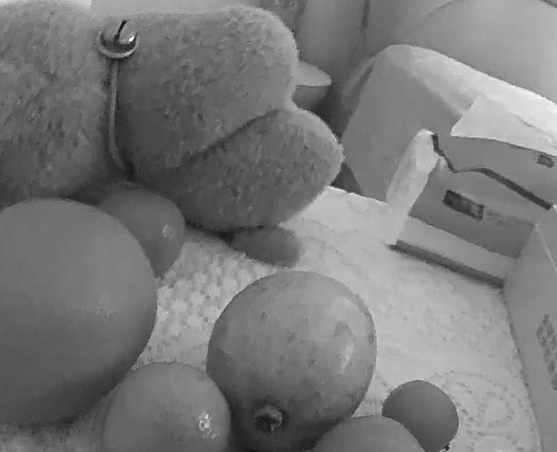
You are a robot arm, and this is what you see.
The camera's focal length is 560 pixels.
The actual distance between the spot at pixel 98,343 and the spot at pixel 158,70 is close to fourteen centimetres.
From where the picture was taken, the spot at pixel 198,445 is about fifteen centimetres away.
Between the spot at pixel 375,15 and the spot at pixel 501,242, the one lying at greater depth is the spot at pixel 375,15.
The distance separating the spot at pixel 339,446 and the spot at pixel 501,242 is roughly twenty-three centimetres.
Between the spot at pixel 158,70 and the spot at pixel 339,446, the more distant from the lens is the spot at pixel 158,70.
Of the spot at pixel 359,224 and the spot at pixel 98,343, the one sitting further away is the spot at pixel 359,224.
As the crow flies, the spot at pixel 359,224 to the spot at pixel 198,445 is twenty-four centimetres.
